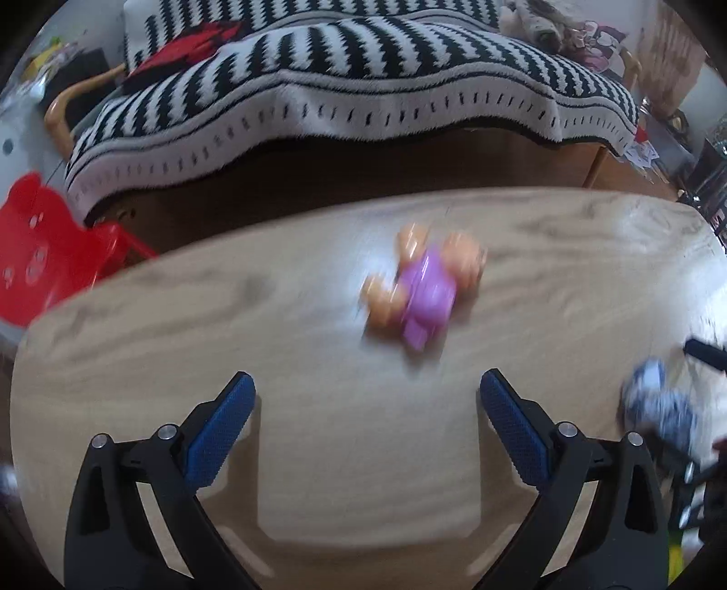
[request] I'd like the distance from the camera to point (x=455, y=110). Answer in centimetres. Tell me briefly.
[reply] Judging by eye, point (x=455, y=110) is 44.0 cm from the camera.
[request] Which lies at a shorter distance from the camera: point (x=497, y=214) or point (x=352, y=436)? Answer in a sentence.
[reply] Comparing point (x=497, y=214) with point (x=352, y=436), the nearer to the camera is point (x=352, y=436).
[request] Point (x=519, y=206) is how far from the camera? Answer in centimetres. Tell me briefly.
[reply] Point (x=519, y=206) appears at a camera distance of 16.9 cm.
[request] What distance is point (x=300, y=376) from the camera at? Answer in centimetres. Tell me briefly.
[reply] Point (x=300, y=376) is at a depth of 12.4 cm.
